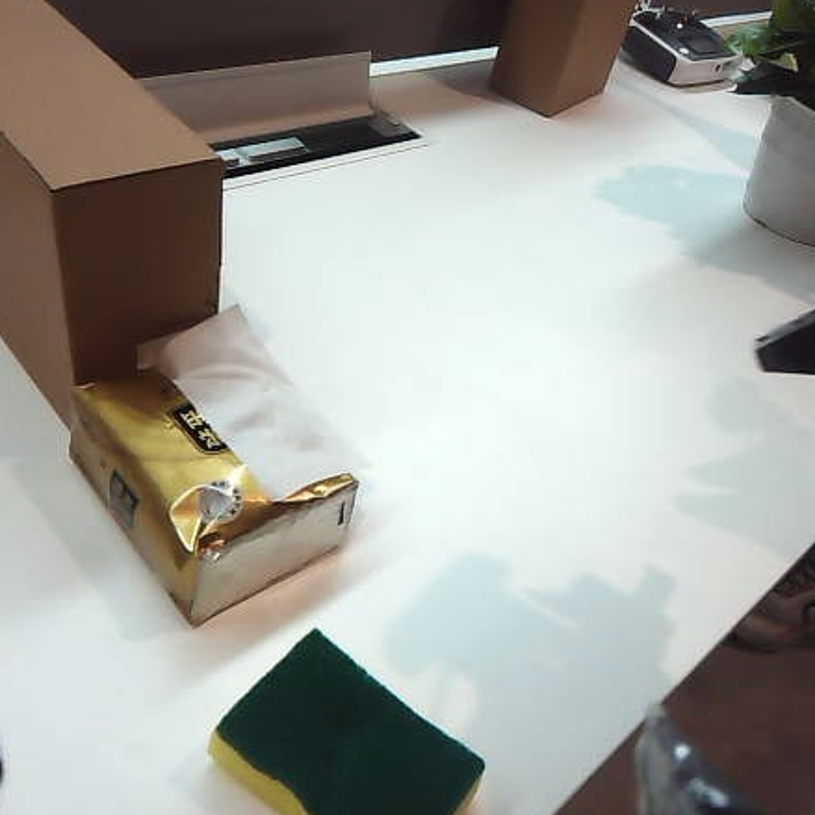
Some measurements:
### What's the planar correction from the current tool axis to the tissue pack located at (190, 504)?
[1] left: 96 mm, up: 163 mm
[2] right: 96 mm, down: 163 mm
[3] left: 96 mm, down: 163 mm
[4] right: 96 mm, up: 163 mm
[3]

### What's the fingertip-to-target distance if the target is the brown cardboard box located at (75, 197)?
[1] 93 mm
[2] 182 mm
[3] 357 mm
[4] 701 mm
[3]

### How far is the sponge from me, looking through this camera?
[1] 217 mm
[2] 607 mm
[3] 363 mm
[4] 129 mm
[3]

